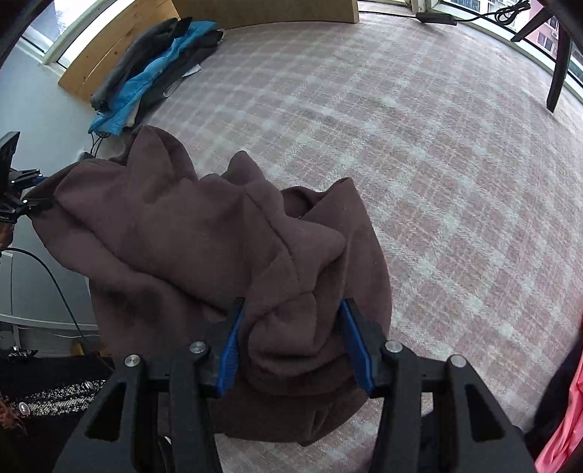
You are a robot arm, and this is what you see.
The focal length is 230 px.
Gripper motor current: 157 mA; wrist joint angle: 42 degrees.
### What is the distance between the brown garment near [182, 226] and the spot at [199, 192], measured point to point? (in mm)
29 millimetres

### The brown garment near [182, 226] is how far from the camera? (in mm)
145 millimetres

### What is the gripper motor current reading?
The gripper motor current is 157 mA.

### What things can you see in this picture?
I can see a crumpled brown cloth on a pale checked surface, a black gripper with blue-lined fingers, a stack of folded dark and blue fabric, some pink fabric at the right edge, and part of another black device with a cable at the left.

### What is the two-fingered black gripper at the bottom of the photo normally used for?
It is normally used for grasping and holding objects so they can be picked up or moved.

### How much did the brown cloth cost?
I can't tell what the brown cloth cost from a photo.

